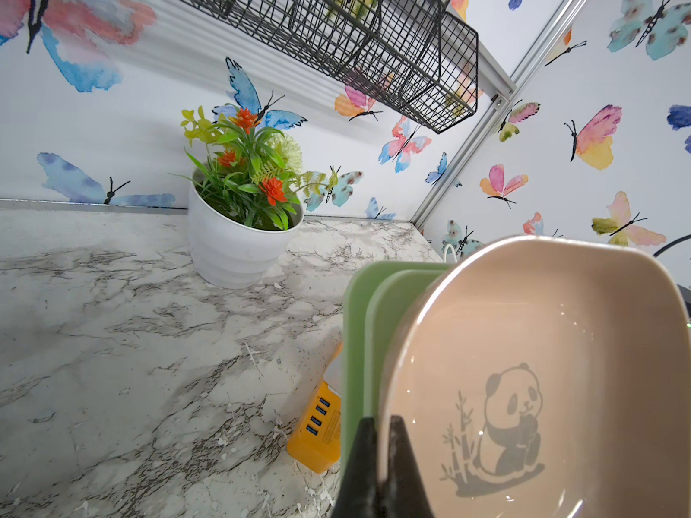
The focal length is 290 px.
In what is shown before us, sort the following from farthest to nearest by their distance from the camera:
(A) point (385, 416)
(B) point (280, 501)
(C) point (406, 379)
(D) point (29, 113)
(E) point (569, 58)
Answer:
(E) point (569, 58), (D) point (29, 113), (B) point (280, 501), (C) point (406, 379), (A) point (385, 416)

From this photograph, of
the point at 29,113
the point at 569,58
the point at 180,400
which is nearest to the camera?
the point at 180,400

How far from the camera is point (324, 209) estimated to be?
66.3 centimetres

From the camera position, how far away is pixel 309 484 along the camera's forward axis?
0.288 meters

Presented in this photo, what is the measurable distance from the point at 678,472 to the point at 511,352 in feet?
0.227

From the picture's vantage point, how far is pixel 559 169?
619 millimetres

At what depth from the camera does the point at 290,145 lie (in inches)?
14.30

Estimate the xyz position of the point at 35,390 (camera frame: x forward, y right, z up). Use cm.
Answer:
(25.1, -24.0, -9.6)

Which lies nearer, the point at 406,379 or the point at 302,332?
the point at 406,379

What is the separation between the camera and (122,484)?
23.5 centimetres

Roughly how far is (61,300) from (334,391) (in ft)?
0.898

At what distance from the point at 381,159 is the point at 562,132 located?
414mm

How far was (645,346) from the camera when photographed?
0.353ft

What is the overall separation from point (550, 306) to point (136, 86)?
0.447m

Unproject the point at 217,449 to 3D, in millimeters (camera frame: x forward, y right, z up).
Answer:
(275, -115, -162)

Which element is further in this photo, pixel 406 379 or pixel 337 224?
pixel 337 224

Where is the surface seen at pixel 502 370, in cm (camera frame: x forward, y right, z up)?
(11.8, 6.8, -4.5)

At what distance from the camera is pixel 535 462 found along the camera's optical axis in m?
0.121

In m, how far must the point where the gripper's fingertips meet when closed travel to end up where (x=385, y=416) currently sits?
0.029

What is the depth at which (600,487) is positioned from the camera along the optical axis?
0.378ft

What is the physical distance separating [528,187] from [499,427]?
2.321 feet

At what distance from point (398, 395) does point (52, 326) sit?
1.088 feet

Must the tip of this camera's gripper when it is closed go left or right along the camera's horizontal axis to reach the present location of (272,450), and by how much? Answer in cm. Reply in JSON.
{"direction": "left", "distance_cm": 8.0}

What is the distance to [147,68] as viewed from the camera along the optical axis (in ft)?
1.143

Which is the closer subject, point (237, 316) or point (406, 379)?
point (406, 379)

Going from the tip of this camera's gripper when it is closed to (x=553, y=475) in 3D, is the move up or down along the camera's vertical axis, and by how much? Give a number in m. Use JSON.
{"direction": "down", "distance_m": 0.042}

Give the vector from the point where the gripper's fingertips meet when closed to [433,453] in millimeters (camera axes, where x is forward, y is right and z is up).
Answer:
(13, 24, -18)
